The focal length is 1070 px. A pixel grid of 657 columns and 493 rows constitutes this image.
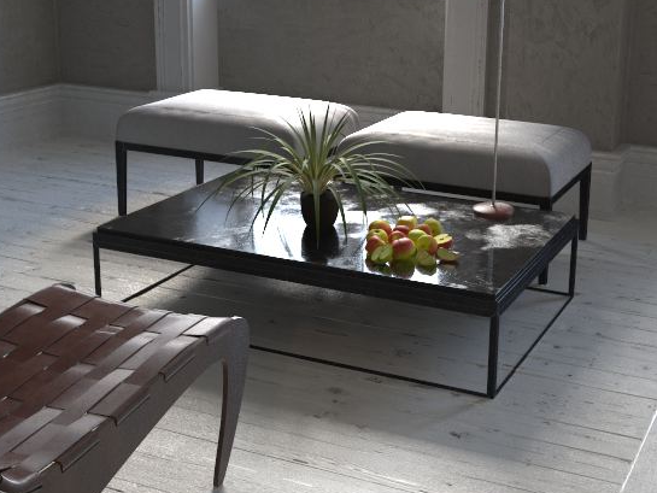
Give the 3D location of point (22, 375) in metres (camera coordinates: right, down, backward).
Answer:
(-0.62, 0.26, -2.25)

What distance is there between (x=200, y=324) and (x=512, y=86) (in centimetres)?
248

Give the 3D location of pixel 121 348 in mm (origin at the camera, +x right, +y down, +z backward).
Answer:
(-438, 216, -2316)

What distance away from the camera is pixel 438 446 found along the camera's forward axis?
262 centimetres

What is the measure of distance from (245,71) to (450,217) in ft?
7.83

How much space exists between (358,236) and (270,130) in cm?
94

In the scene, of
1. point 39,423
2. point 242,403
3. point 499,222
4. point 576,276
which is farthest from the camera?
point 576,276

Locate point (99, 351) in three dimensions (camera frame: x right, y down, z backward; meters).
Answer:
(-0.49, 0.22, -2.32)

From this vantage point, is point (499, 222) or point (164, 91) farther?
point (164, 91)

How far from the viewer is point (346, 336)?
327 centimetres

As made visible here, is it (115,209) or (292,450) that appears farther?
(115,209)

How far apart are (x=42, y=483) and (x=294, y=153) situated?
5.10ft

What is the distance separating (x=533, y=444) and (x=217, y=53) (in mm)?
3466

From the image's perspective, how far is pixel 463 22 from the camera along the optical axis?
183 inches

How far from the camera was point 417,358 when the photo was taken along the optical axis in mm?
3105

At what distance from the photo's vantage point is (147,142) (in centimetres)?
428

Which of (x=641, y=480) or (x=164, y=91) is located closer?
(x=641, y=480)

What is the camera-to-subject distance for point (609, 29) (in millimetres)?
4198

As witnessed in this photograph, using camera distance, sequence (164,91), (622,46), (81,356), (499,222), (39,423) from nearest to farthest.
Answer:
(39,423) → (81,356) → (499,222) → (622,46) → (164,91)

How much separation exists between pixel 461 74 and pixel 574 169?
107 cm

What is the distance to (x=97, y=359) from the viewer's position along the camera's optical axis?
7.52 feet

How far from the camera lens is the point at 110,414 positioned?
6.80ft

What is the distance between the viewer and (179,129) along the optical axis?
4197 mm
